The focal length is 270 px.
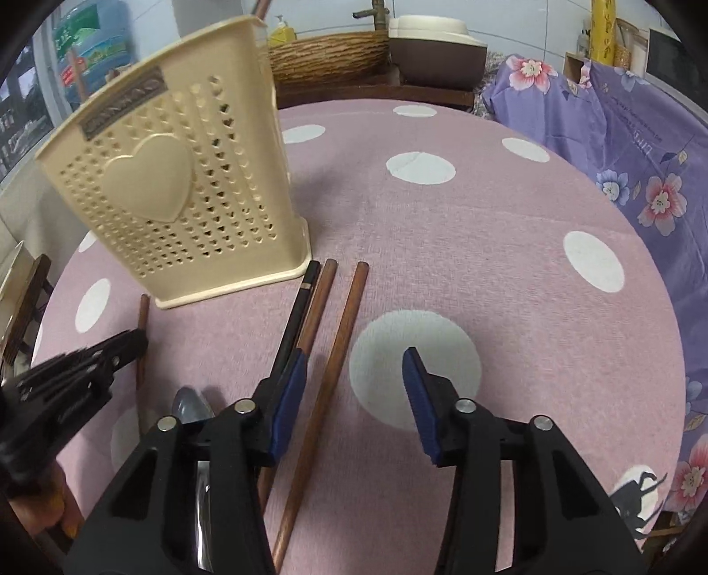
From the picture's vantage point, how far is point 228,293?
6.92 inches

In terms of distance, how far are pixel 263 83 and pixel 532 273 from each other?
0.643 ft

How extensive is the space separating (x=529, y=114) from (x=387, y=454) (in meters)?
0.676

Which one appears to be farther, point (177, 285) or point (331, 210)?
point (331, 210)

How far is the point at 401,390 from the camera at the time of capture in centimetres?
12.9

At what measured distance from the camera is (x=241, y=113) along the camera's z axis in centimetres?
8.9

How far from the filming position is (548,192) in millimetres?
218

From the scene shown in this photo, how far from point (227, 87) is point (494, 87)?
653 millimetres

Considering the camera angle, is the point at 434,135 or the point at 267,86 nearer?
the point at 267,86

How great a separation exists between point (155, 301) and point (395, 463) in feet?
0.658

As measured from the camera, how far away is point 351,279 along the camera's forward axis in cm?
17.4

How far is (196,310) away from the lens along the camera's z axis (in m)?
0.171

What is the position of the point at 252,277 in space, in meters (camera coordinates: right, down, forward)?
(-0.068, -0.006, 0.173)

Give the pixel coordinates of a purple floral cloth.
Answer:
(620, 146)

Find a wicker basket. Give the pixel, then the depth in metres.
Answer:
[328, 55], 0.486 metres

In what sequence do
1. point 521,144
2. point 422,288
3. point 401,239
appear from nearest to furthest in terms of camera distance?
point 422,288
point 401,239
point 521,144

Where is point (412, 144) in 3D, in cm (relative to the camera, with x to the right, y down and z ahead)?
(6.7, -16.5, 28.4)

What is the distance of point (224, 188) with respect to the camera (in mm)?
116

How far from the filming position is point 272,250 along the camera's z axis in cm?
15.8
